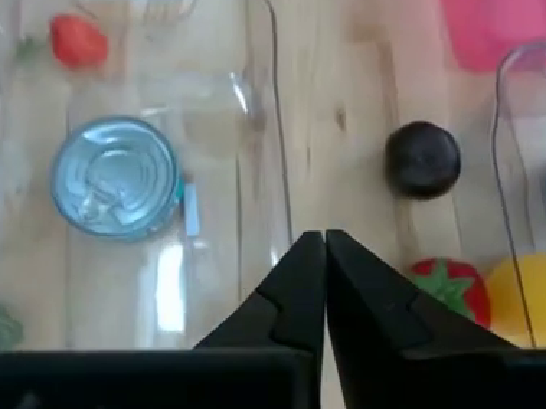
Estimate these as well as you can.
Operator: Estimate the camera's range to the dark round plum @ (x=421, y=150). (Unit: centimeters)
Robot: 33 cm
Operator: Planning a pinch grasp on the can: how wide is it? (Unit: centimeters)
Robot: 8 cm
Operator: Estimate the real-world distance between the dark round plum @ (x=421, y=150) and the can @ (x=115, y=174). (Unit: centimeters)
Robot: 21 cm
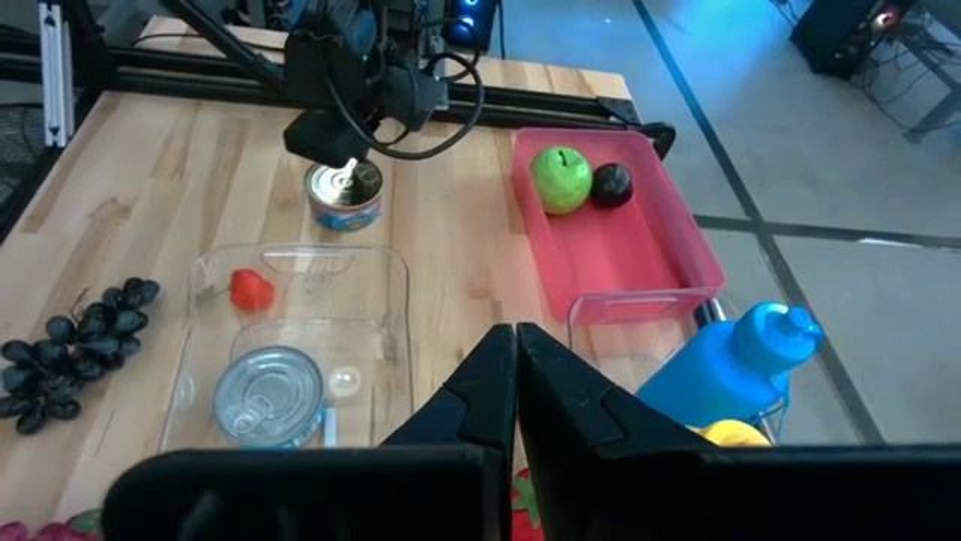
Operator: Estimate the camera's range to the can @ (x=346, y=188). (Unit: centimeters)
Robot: 53 cm
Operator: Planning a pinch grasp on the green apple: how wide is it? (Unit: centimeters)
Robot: 7 cm
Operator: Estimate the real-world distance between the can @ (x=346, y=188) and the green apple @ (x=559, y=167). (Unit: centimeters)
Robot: 24 cm
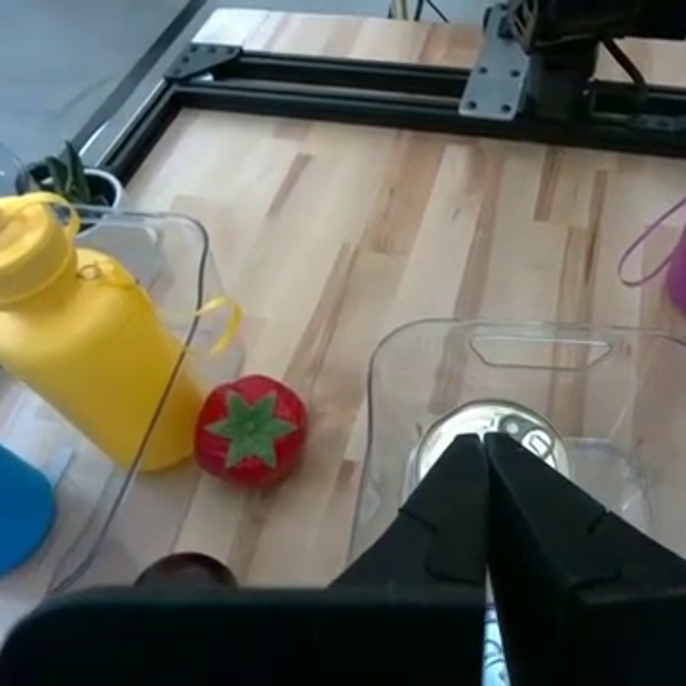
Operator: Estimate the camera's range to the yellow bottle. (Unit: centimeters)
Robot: 28 cm
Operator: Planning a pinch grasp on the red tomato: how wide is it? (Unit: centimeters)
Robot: 6 cm
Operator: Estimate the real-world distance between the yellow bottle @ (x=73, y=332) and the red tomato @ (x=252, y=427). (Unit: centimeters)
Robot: 10 cm
